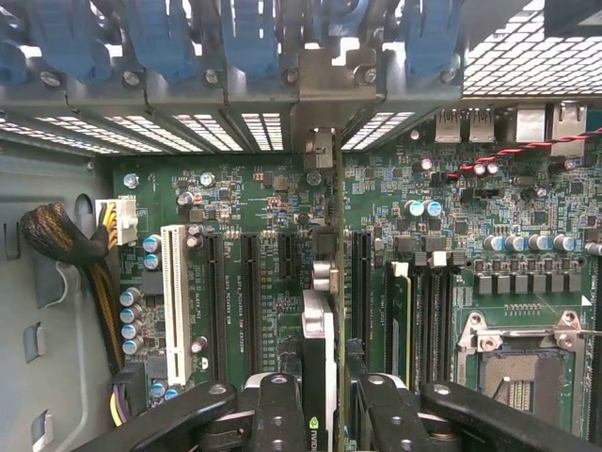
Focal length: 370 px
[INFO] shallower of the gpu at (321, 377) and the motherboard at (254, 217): the gpu
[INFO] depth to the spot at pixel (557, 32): 7.8 centimeters
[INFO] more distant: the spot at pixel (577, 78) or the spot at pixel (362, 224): the spot at pixel (362, 224)
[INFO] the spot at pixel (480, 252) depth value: 21.1 centimeters
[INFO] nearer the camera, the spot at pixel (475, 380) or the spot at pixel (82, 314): the spot at pixel (82, 314)
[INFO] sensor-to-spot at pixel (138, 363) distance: 20.9 centimeters
